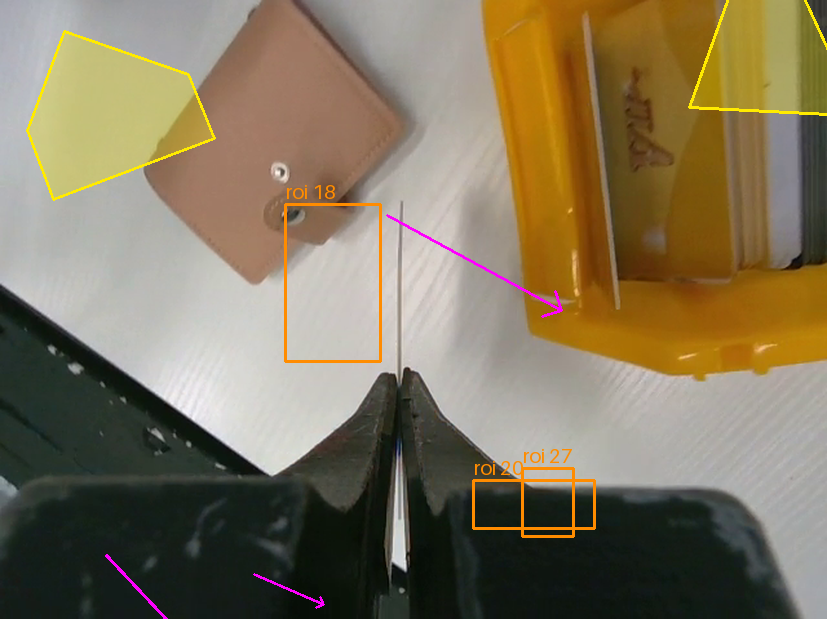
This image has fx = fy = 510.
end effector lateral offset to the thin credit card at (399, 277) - 0.003 m left
